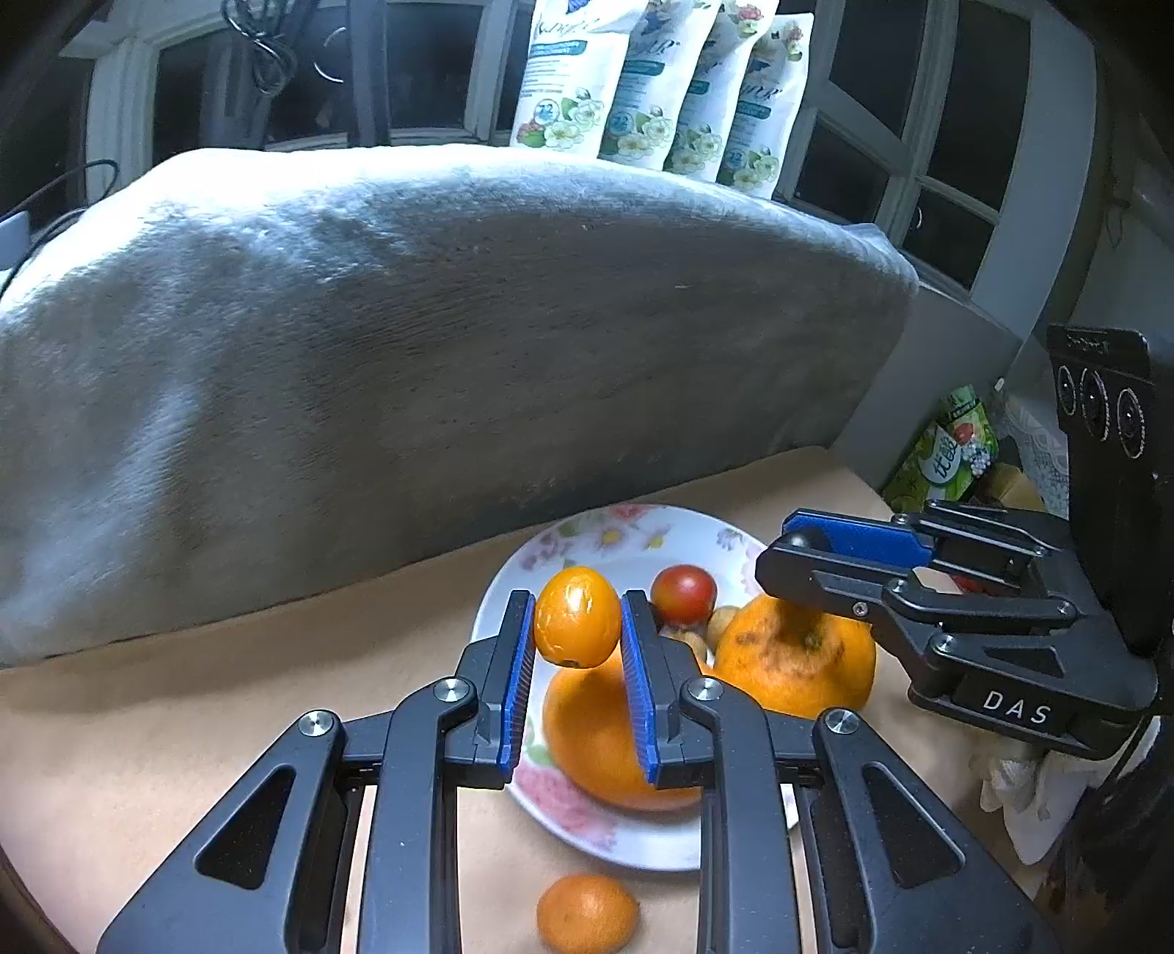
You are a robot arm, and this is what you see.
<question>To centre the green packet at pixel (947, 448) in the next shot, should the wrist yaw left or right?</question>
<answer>Right</answer>
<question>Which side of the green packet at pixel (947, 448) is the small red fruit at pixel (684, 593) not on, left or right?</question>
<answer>Right</answer>
